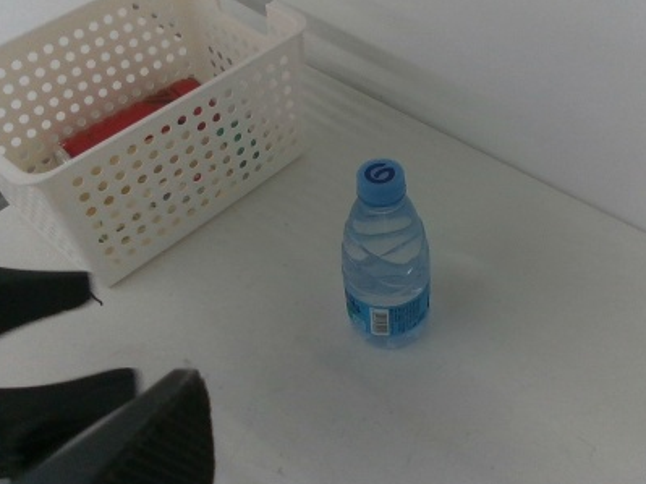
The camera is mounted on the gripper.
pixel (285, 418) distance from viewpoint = 53.8cm
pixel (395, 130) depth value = 74.9cm
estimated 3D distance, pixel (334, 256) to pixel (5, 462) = 34.7cm
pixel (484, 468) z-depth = 50.1cm
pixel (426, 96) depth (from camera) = 72.9cm
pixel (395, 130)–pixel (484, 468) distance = 37.0cm
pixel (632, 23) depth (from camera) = 52.2cm
